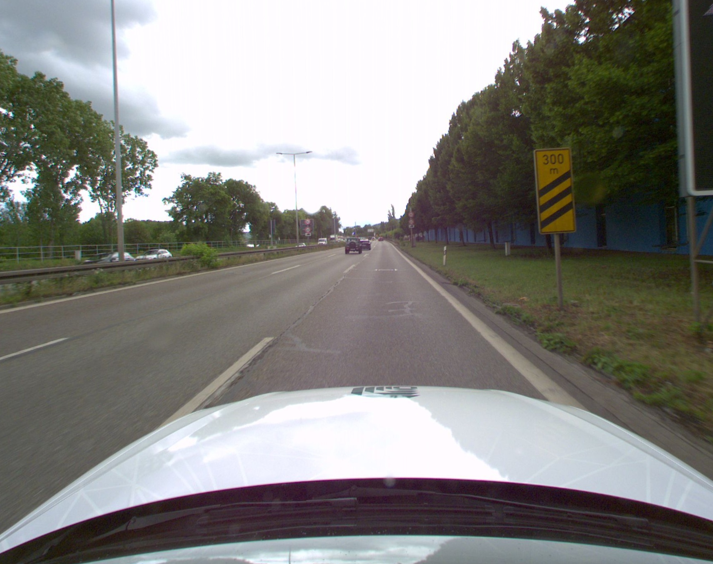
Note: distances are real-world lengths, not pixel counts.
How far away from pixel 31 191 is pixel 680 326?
47.5 metres

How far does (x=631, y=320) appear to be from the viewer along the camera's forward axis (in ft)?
19.9

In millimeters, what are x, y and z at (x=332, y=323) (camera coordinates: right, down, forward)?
(-413, 713, 7534)

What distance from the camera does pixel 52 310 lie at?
9.59 metres

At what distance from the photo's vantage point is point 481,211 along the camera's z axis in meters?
22.7

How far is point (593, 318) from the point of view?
20.9 ft

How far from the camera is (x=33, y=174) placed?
146 ft

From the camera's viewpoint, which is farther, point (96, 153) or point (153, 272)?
point (96, 153)

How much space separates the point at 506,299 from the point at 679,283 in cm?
458

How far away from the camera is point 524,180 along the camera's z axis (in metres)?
23.4

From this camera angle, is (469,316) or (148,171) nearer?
(469,316)

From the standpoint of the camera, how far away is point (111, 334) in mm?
7164

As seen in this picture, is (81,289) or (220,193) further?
(220,193)

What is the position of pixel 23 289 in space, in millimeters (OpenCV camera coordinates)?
(-8608, 131, 11086)

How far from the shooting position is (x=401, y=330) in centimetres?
674

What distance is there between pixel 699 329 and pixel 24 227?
2156 inches

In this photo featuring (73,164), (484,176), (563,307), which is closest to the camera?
(563,307)

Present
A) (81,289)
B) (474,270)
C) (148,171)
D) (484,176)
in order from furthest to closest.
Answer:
(148,171) → (484,176) → (474,270) → (81,289)

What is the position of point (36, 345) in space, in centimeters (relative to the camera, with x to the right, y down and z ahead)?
(-467, 88, 635)

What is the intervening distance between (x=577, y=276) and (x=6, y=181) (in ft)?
142

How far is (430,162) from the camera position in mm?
37311

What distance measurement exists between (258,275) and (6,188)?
30.9 m

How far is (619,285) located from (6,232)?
52107mm
